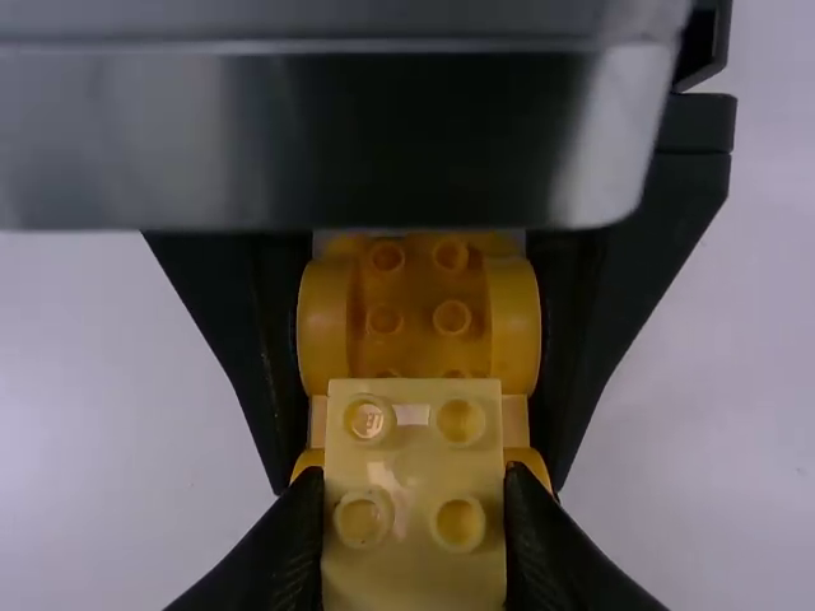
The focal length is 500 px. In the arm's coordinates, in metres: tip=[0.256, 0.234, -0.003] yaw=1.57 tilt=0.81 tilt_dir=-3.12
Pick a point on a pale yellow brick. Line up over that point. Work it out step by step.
Pale yellow brick: at (414, 508)
Where the gripper would land: (412, 494)
Error right in the picture ≈ 0.000 m
Error up in the picture ≈ -0.003 m
Picture right, in the arm's axes = (cos(yaw), sin(yaw)) = (cos(1.57), sin(1.57)) = (0.001, 1.000)
Picture up, in the arm's axes = (-sin(yaw), cos(yaw)) = (-1.000, 0.001)
Move = error right · picture right + error up · picture up = 0.000 · (0.001, 1.000) + (-0.003) · (-1.000, 0.001) = (0.003, 0.000) m
Goal = tip + move = (0.256, 0.234) + (0.003, 0.000) = (0.259, 0.234) m
Length of the move = √(0.003² + 0.000²) = 0.003 m
Lined up before the move (within 0.02 m)? 0.003 < 0.02, so yes
